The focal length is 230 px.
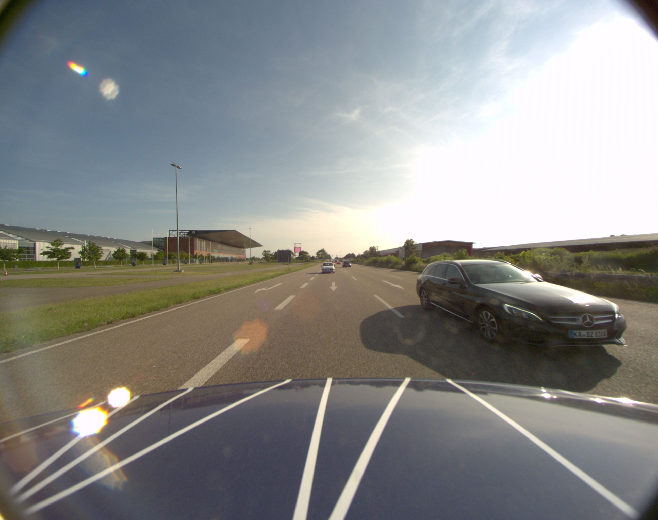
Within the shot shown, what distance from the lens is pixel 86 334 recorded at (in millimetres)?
5673

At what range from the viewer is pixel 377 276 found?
21364 mm

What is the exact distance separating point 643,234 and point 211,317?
91919 mm

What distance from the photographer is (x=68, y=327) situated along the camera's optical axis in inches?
255

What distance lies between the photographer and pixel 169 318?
741 cm

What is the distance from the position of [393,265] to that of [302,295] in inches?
1108

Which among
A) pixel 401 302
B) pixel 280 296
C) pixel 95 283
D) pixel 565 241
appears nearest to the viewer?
pixel 401 302

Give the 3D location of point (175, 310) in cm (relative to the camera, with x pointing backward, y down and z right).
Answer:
(-850, 178, -570)

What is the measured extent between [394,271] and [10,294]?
111 ft

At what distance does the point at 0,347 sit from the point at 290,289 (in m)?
10.2

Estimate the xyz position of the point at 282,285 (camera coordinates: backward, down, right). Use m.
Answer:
(-16.76, 1.61, -3.47)

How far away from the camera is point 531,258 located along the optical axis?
12063 mm

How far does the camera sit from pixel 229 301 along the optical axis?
10.3m

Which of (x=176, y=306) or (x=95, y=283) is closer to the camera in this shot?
(x=176, y=306)

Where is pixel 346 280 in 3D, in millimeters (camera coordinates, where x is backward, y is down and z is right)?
(-18619, 1444, 1283)

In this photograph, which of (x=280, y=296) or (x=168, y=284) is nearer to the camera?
(x=280, y=296)

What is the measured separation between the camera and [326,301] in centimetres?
957

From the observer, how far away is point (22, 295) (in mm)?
17307

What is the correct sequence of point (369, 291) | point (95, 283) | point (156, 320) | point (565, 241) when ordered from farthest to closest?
point (565, 241), point (95, 283), point (369, 291), point (156, 320)

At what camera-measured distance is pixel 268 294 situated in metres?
11.9

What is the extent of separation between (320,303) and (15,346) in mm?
7531

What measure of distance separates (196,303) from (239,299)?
174cm

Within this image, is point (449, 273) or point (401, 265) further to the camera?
point (401, 265)
